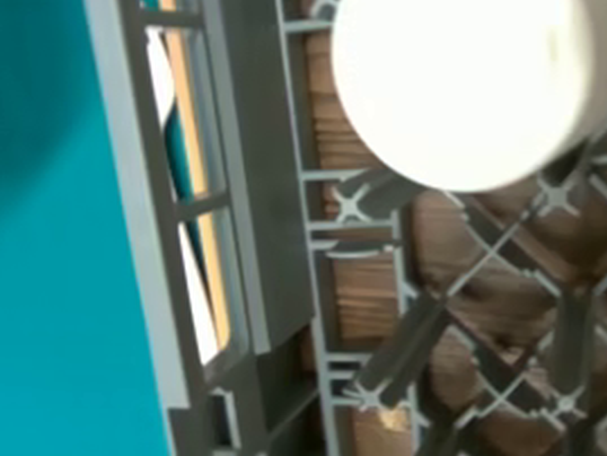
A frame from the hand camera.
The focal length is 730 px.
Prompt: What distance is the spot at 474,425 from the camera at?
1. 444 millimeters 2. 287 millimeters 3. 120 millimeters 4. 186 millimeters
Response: 2

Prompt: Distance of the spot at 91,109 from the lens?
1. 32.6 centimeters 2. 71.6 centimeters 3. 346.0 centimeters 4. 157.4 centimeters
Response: 1

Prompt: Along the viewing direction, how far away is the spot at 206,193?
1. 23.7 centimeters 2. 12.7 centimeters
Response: 1

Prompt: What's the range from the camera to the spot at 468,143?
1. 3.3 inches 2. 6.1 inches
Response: 2

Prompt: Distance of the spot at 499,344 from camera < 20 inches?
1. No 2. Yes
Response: 2

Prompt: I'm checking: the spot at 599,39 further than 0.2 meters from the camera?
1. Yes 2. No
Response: 2

